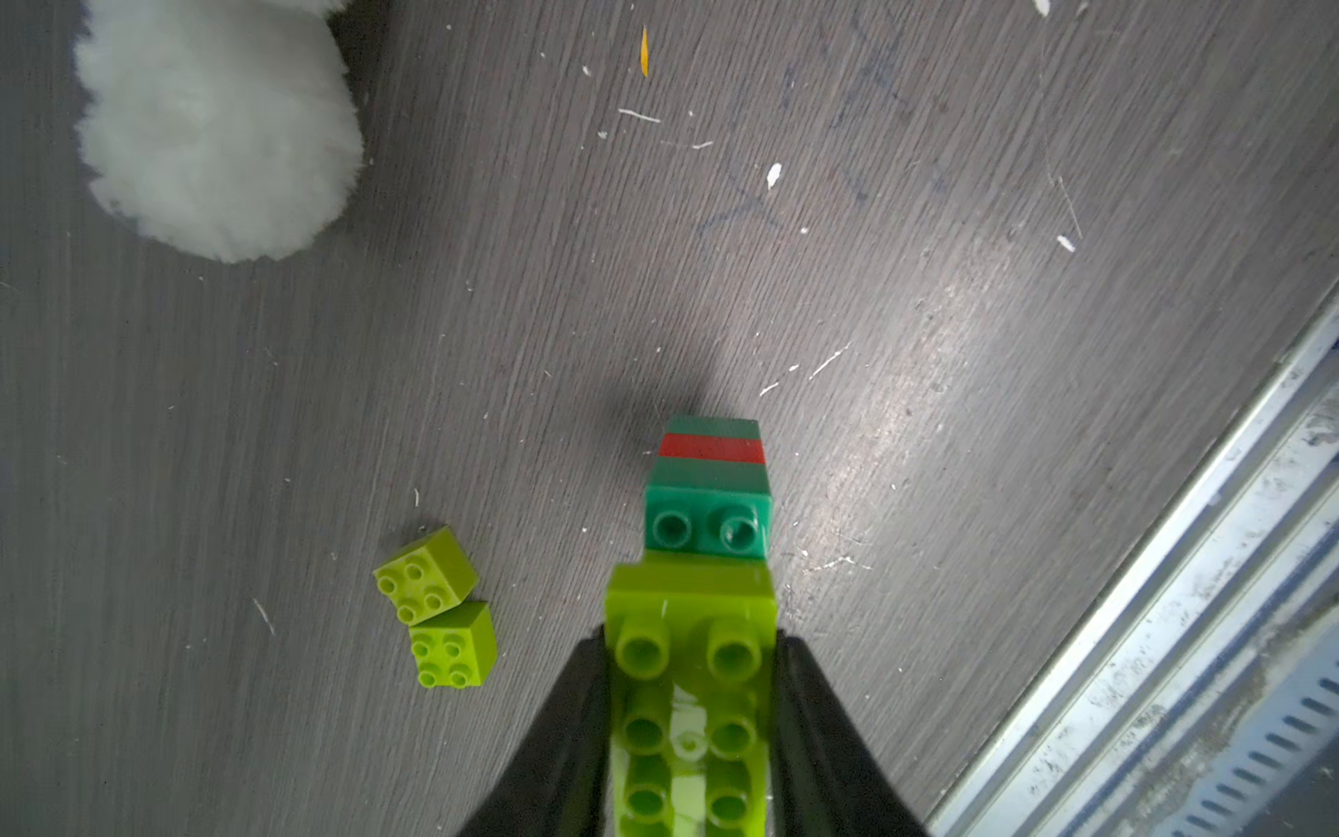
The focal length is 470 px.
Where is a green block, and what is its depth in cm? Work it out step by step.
Location: (425, 579)
Endpoints: (406, 547), (446, 610)
Size in the image = √((446 − 406)² + (610 − 547)²) = 75 px
Real size ≈ 3.3 cm
Depth = focal length × real size / size in the image = 470 × 3.3 / 75 = 20.7 cm
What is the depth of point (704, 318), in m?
0.198
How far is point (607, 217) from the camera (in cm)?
19.1
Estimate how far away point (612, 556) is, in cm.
22.9
